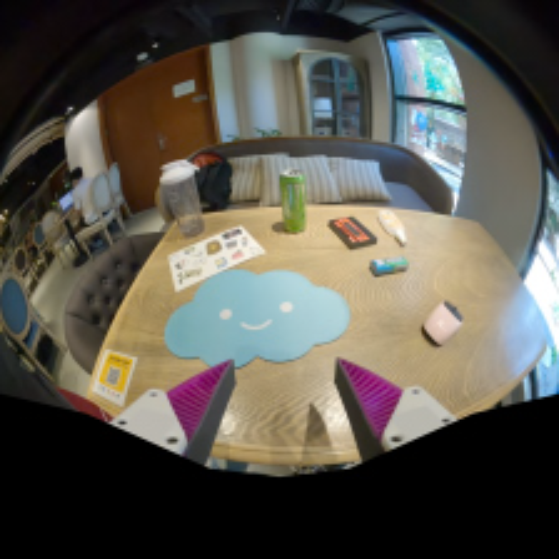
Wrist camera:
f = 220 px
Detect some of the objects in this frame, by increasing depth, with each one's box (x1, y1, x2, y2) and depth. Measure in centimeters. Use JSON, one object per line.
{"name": "yellow QR code card", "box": [92, 349, 137, 407], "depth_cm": 29.2}
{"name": "blue cloud-shaped placemat", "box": [165, 270, 349, 367], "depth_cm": 36.9}
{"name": "green beverage can", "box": [280, 170, 307, 232], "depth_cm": 45.0}
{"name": "clear plastic water bottle", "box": [160, 160, 205, 237], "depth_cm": 47.1}
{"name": "sticker sheet", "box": [167, 227, 265, 292], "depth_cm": 50.0}
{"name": "white plastic bottle", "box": [379, 210, 407, 247], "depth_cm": 51.7}
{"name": "striped pillow", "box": [329, 157, 392, 202], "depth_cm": 114.0}
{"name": "striped pillow", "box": [289, 155, 342, 205], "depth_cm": 115.2}
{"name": "striped pillow", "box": [260, 155, 289, 207], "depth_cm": 122.1}
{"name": "black backpack", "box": [195, 160, 232, 210], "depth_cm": 124.8}
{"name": "striped pillow", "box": [227, 155, 262, 202], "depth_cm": 127.2}

